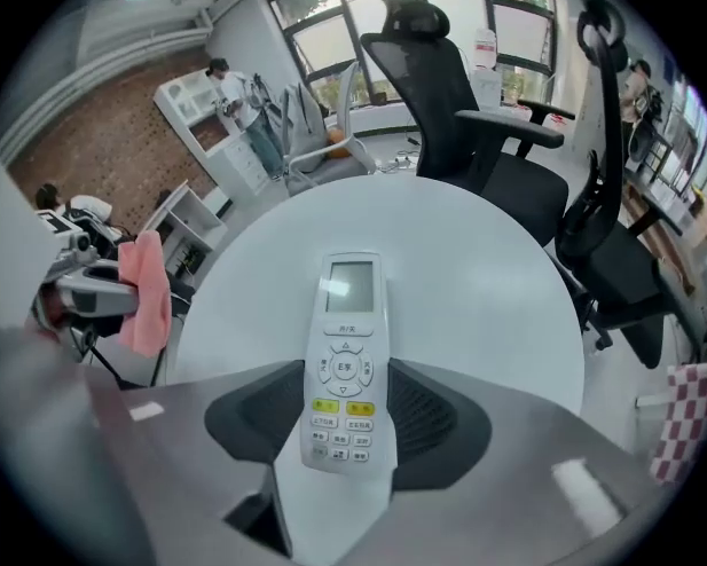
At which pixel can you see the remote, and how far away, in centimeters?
(346, 354), 11.5 centimeters

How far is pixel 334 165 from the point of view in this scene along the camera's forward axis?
30.43 inches

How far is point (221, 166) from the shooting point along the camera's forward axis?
159.5cm

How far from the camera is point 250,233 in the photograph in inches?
10.65

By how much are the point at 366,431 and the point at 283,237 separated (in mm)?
247

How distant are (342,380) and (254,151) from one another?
280.2 centimetres

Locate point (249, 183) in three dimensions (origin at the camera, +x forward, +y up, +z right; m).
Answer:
(1.844, 1.287, -1.350)

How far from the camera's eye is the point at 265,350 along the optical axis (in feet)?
0.536

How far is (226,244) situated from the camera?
1.615 meters

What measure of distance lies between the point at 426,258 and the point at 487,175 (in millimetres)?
403

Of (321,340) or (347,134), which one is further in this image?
(347,134)

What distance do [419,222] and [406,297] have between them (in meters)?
0.093

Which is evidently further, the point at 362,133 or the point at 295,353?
the point at 362,133

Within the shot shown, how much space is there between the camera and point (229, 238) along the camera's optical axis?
1.661 metres

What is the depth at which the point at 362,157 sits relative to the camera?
738 millimetres

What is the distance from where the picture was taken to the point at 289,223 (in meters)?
0.251

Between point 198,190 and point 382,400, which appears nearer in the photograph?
point 382,400

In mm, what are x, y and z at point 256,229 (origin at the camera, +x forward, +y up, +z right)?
(271, 93, -170)
